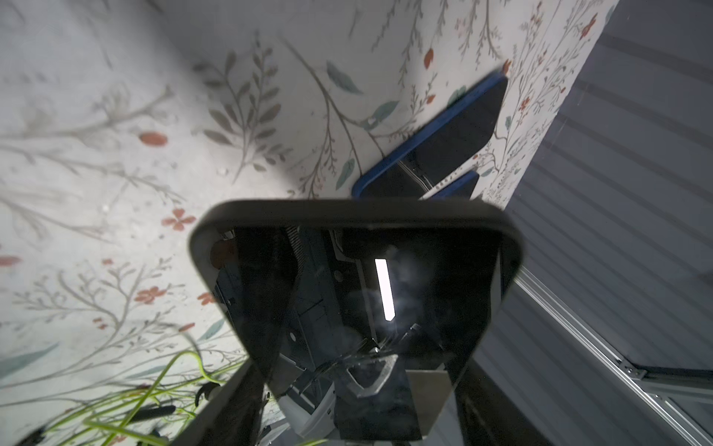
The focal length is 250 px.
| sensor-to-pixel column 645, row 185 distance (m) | 0.361 |
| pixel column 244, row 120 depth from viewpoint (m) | 0.102 |
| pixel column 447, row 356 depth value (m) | 0.073 |
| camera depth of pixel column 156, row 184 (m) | 0.099 |
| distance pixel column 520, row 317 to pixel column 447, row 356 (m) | 0.824 |
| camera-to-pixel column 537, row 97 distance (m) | 0.273 |
